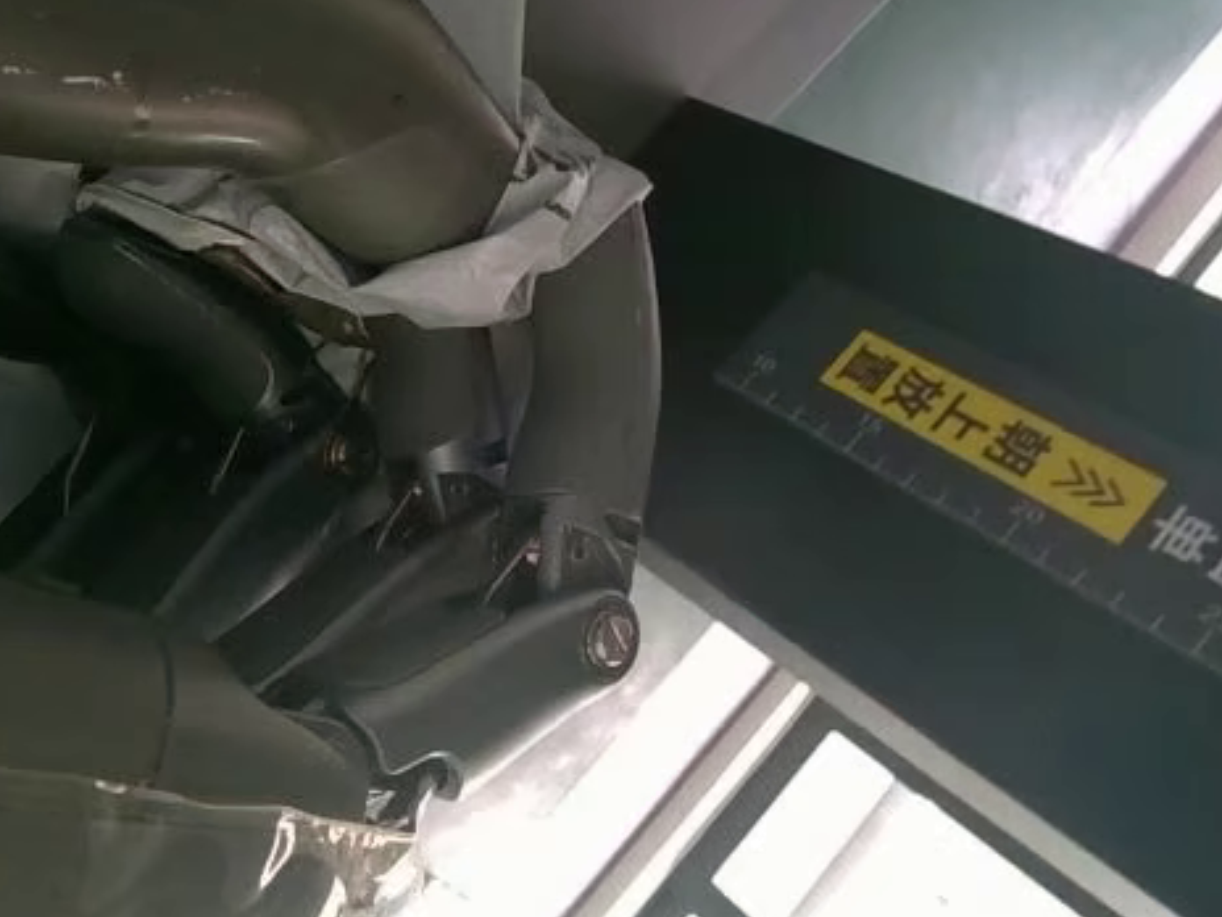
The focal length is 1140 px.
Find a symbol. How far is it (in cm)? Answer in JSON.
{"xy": [1096, 488], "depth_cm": 25.7}
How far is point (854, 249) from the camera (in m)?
0.31
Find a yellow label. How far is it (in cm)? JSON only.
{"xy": [973, 422], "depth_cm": 27.6}
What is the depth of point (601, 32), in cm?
32.1
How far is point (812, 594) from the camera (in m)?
0.27
